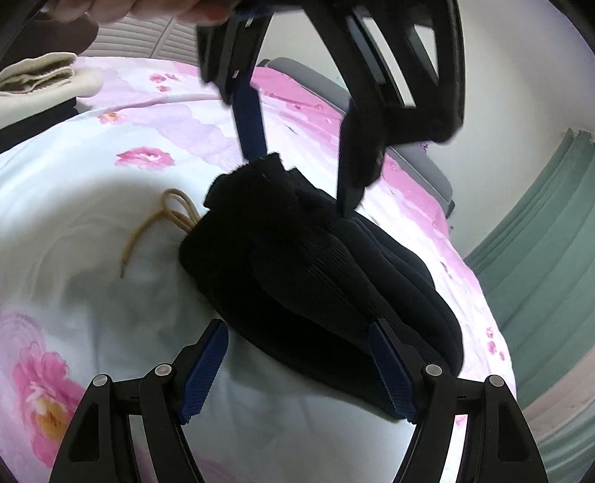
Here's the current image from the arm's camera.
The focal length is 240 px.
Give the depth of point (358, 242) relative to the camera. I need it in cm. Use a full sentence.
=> Along the camera's viewing axis, point (358, 242) is 14.0 centimeters out.
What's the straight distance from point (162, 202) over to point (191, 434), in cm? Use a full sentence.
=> The distance from point (162, 202) to point (191, 434) is 18.2 centimeters.
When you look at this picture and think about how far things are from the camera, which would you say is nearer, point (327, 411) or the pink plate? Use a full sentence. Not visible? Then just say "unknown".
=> unknown
